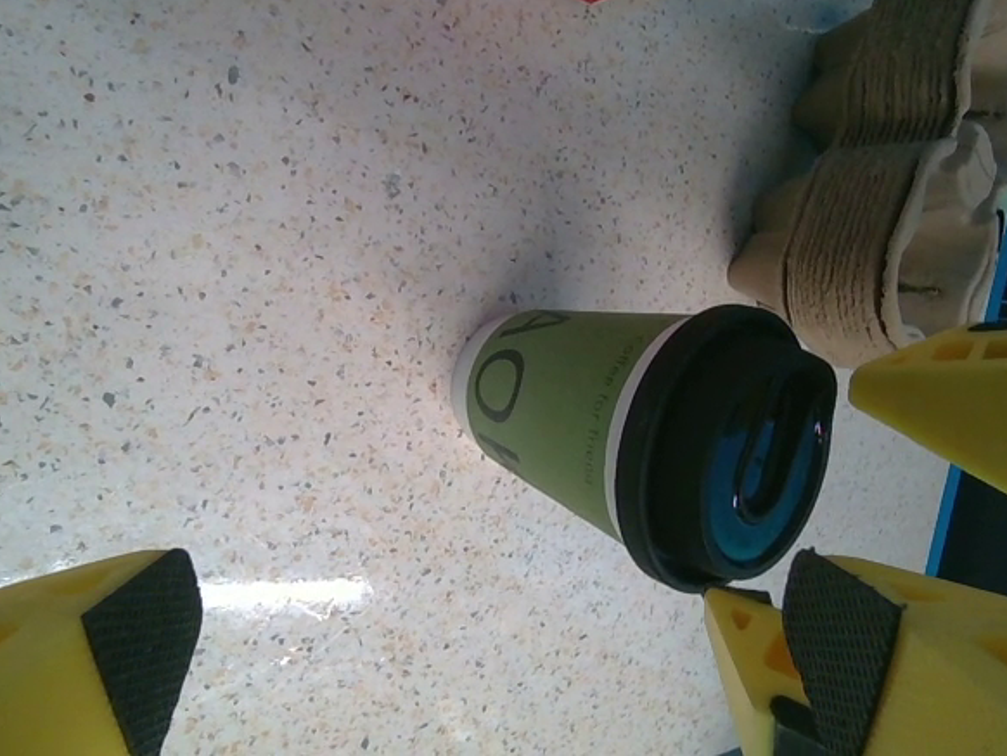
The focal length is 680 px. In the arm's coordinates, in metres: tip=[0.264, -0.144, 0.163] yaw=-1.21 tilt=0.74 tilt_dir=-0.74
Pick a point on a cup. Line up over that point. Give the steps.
Cup: pixel (580, 400)
Where the gripper would land: (188, 388)
Gap right in the image ≈ 0.091 m
Gap up in the image ≈ -0.001 m
Image right, in the arm's axes = (cos(yaw), sin(yaw)) = (cos(-1.21), sin(-1.21)) = (0.353, -0.936)
Image up, in the arm's axes = (-sin(yaw), cos(yaw)) = (0.936, 0.353)
Move = gap right × image right + gap up × image up = 0.091 × (0.353, -0.936) + (-0.001) × (0.936, 0.353) = (0.031, -0.086) m
Goal = tip + move = (0.264, -0.144) + (0.031, -0.086) = (0.295, -0.230) m
Distance to move = √(0.031² + (-0.086)²) = 0.091 m
Lined up before moving (within 0.02 m)? 0.091 ≥ 0.02, so no
